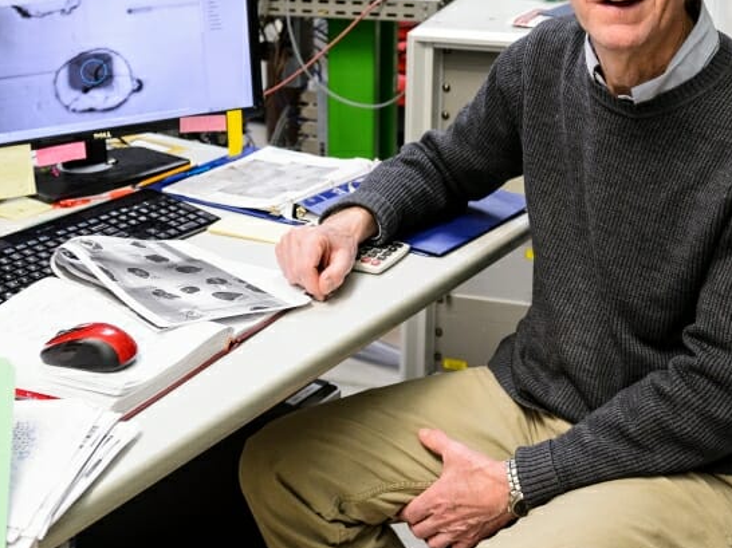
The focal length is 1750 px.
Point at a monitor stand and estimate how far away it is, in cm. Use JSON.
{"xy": [103, 172], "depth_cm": 233.3}
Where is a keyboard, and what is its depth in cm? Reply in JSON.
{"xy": [40, 240], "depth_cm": 209.5}
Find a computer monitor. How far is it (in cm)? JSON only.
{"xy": [74, 38], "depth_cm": 224.1}
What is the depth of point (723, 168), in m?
1.882
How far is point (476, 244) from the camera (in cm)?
214.1
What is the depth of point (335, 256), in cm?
203.2
